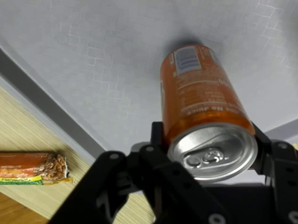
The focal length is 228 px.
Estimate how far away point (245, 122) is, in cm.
12.3
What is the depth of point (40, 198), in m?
0.35
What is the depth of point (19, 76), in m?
0.23
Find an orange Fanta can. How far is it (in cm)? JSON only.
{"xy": [201, 84], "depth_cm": 14.1}
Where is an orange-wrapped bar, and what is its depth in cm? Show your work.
Location: (18, 168)
Edge pixels: (18, 151), (19, 184)
Apparent span = sqrt((19 - 18)^2 + (184 - 151)^2) = 33 px
Actual span ≈ 4.2 cm
Distance from the camera = focal length * actual span / apparent span = 228 * 4.2 / 33 = 29.0 cm
